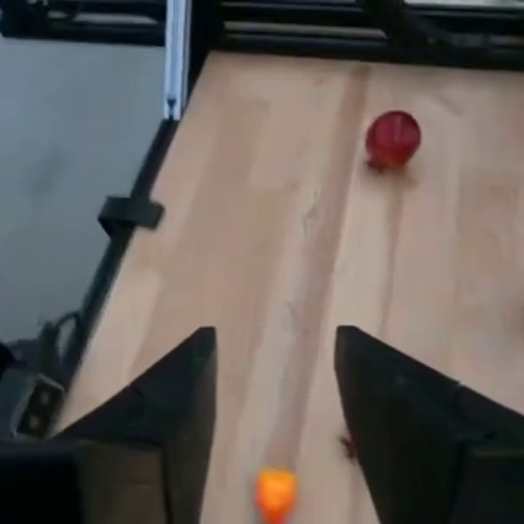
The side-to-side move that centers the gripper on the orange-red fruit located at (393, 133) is 5in to the right.
